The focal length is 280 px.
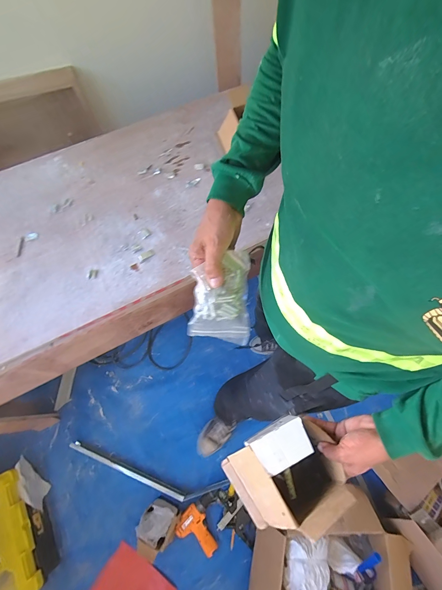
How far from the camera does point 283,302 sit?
380mm

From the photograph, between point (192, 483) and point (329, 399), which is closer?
point (329, 399)

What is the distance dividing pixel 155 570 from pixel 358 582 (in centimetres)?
73.9

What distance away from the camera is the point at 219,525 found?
105.9 centimetres

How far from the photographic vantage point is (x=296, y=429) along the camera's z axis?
48.5cm

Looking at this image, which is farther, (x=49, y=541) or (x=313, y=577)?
(x=49, y=541)

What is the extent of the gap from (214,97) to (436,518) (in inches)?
68.45

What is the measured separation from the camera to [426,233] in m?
0.198

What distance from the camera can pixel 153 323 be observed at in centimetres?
90.2

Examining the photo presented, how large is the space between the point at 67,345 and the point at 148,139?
68.4 centimetres

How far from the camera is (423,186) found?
0.604 feet

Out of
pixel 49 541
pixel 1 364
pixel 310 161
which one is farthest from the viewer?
pixel 49 541

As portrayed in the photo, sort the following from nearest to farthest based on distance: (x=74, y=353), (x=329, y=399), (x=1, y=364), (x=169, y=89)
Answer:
(x=329, y=399)
(x=1, y=364)
(x=74, y=353)
(x=169, y=89)

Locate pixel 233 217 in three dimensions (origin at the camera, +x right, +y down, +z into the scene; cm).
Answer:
(1.9, -11.8, 42.7)

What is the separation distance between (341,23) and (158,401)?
133.7cm

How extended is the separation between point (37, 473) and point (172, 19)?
1836mm

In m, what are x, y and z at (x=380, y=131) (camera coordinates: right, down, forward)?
(0.107, -0.110, 0.188)

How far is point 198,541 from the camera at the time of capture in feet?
3.515

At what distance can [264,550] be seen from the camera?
102.5 centimetres

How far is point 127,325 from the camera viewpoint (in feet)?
2.693

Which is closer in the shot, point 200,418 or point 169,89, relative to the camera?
point 200,418

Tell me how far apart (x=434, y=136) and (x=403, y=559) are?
1.556m

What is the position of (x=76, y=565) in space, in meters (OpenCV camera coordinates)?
(-0.550, 1.032, 1.065)
